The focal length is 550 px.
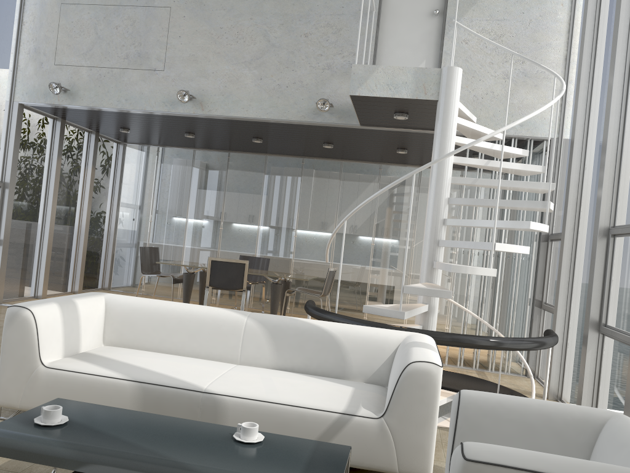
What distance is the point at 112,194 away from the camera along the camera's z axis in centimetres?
993

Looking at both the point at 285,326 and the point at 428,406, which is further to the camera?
the point at 285,326

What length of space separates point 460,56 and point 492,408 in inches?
198

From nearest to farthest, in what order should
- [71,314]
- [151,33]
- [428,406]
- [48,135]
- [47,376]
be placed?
[428,406] < [47,376] < [71,314] < [151,33] < [48,135]

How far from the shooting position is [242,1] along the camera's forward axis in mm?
6756

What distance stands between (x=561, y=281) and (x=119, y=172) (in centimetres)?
772

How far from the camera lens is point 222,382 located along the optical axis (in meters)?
3.21

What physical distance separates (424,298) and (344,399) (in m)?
2.12

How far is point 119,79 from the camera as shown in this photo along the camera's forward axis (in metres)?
7.00

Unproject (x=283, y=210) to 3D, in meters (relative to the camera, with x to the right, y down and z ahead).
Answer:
(-0.54, -0.44, 9.42)

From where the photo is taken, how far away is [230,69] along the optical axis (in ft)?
22.2

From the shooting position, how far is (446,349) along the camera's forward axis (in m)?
6.91

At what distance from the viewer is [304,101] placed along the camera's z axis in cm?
659

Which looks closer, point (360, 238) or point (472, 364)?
point (472, 364)

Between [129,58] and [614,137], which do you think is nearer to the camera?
[614,137]

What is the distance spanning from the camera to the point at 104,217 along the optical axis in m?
9.75

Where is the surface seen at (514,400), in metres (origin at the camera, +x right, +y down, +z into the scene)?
(0.82, 0.67, 2.23)

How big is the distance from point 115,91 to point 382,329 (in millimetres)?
5097

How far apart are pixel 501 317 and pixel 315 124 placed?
3.22 m

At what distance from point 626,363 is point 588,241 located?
1366mm

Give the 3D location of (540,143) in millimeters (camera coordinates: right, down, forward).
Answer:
(2604, -1069, 6302)

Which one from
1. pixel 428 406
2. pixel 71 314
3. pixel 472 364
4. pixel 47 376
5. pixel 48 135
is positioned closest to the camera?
pixel 428 406

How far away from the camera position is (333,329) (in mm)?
3706
